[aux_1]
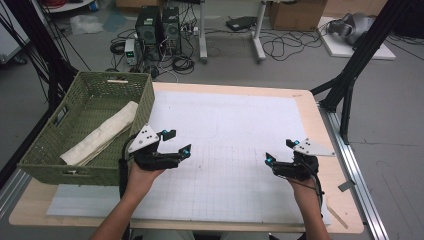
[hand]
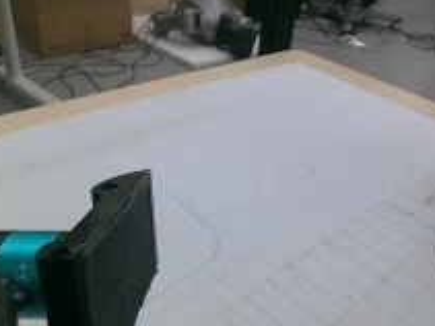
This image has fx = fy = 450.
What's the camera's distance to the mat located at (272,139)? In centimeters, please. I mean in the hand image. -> Approx. 42.9 centimeters.
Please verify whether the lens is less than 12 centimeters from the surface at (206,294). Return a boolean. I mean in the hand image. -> False
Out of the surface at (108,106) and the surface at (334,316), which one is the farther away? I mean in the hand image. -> The surface at (108,106).
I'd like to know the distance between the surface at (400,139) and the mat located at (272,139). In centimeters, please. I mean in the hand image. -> Approx. 13.8 centimeters.
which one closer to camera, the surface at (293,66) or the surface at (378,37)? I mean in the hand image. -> The surface at (293,66).
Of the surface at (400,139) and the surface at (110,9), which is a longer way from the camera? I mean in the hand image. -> The surface at (110,9).
